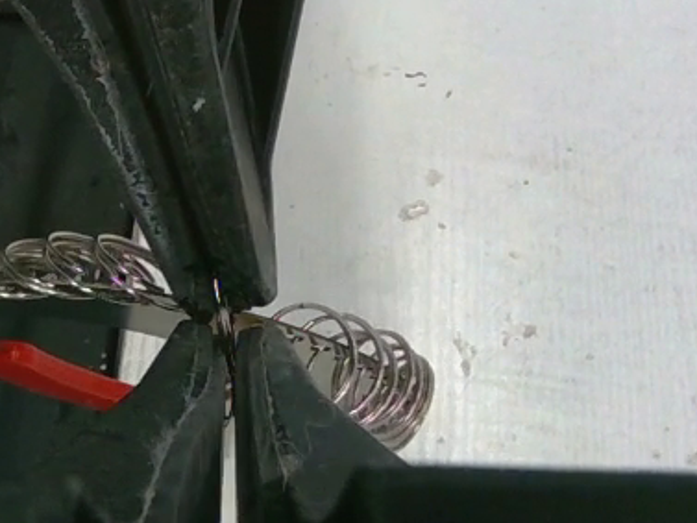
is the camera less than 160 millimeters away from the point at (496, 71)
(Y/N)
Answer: N
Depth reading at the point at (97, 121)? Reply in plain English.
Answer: The distance from the camera to the point at (97, 121) is 114 millimeters.
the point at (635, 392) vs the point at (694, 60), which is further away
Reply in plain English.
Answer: Of the two, the point at (635, 392) and the point at (694, 60), the farther is the point at (694, 60).
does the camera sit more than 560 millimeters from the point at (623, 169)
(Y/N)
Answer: N
